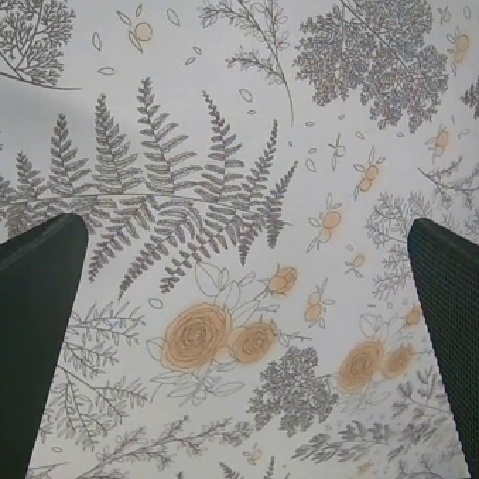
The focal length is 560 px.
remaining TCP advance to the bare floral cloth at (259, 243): 0.073 m
